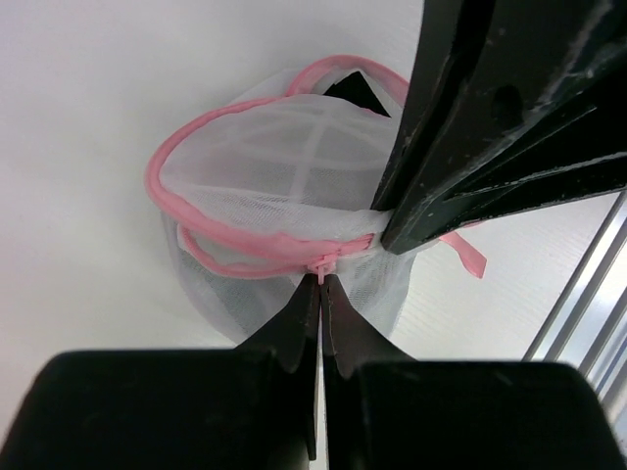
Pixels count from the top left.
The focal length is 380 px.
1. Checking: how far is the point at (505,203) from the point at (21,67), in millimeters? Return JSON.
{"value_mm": 304}
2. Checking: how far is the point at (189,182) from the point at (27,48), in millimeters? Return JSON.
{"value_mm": 200}
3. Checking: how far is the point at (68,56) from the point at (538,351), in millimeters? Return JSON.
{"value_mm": 402}
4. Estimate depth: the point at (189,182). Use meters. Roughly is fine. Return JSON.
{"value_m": 0.15}
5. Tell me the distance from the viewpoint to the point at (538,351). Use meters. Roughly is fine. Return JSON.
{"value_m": 0.30}
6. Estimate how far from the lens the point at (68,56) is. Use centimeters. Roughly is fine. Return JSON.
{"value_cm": 25}
